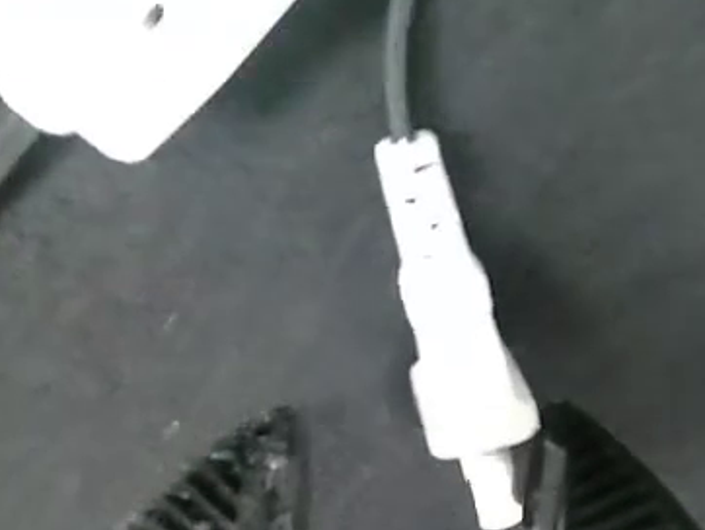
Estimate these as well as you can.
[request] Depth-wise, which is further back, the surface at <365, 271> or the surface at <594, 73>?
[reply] That's the surface at <365, 271>.
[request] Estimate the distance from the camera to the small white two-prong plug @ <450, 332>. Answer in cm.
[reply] It's roughly 11.4 centimetres from the lens.
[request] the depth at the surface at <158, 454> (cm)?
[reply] It's about 15.5 centimetres away.
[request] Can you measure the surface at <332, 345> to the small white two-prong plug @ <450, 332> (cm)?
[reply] Estimated: 2.6 centimetres.
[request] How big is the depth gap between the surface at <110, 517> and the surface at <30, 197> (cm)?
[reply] That's about 3.8 centimetres.
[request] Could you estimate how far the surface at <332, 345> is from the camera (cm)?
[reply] Looks like 13.4 centimetres.
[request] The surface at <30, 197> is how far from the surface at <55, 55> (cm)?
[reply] approx 3.8 centimetres
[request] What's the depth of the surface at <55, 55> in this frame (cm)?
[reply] Somewhere near 9.5 centimetres.
